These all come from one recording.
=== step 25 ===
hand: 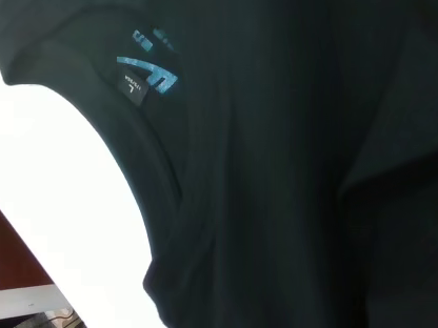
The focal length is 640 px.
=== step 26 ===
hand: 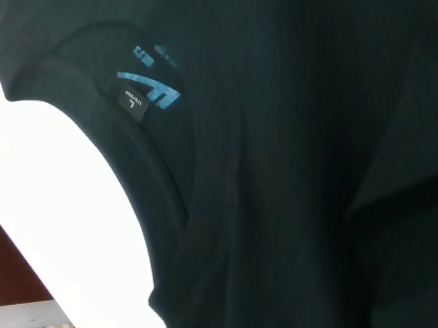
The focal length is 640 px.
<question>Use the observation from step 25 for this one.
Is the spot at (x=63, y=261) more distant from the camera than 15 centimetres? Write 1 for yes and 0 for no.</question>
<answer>1</answer>
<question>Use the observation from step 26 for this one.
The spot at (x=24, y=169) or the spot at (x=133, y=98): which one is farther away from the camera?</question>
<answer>The spot at (x=24, y=169) is the more distant one.</answer>
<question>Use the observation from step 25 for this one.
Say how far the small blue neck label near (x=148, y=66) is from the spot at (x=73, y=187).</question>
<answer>That's roughly 7.5 centimetres.</answer>
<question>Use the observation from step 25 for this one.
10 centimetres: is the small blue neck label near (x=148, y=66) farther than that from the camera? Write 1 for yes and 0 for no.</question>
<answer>1</answer>
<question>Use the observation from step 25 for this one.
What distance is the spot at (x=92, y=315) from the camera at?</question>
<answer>Around 31.1 centimetres.</answer>
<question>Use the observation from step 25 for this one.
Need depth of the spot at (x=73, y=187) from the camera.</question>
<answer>It's roughly 32.4 centimetres from the lens.</answer>
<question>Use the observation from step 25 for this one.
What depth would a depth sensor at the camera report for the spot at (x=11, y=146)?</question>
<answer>It's roughly 35.7 centimetres from the lens.</answer>
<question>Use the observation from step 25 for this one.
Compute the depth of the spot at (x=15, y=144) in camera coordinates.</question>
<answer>I'd say 35.5 centimetres.</answer>
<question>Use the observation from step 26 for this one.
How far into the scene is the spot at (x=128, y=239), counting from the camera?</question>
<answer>Its depth is about 29.2 centimetres.</answer>
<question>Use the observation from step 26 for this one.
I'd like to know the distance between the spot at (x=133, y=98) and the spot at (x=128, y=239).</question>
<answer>Roughly 6.4 centimetres in a straight line.</answer>
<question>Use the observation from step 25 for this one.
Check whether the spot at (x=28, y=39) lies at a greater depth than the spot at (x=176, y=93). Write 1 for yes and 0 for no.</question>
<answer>1</answer>
